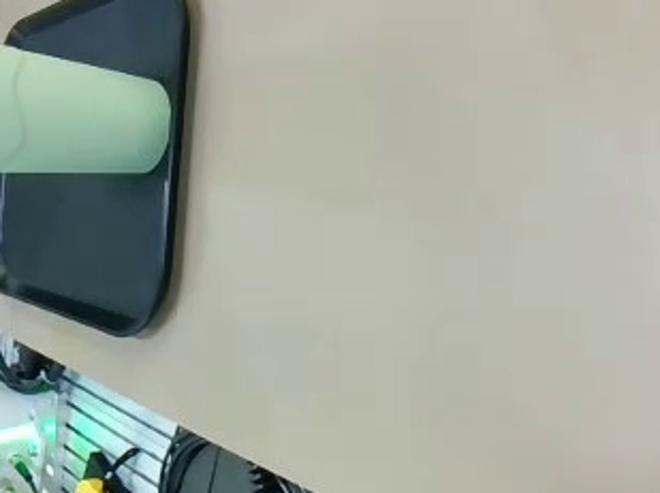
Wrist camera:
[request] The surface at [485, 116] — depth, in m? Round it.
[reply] The depth is 0.33 meters.
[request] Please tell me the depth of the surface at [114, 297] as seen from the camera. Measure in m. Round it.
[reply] About 0.55 meters from the camera.
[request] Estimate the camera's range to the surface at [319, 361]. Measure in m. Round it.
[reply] Roughly 0.40 meters from the viewpoint.
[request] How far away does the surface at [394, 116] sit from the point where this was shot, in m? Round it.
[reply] The depth is 0.37 meters.
